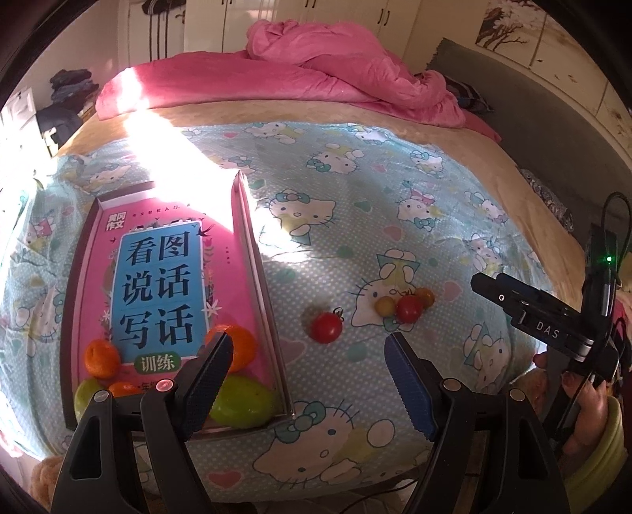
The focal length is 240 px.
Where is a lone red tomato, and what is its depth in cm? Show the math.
Pixel: (326, 327)
Edges: (308, 333), (342, 322)
Apparent span = sqrt((342 - 308)^2 + (333 - 322)^2) = 36 px
Physical span ≈ 3.4 cm
Depth = focal length * physical span / apparent span = 240 * 3.4 / 36 = 22.7 cm
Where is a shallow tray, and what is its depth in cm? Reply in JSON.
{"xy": [254, 255], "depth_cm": 23.6}
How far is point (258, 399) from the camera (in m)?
0.155
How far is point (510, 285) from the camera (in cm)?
15.5
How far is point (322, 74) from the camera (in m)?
0.602
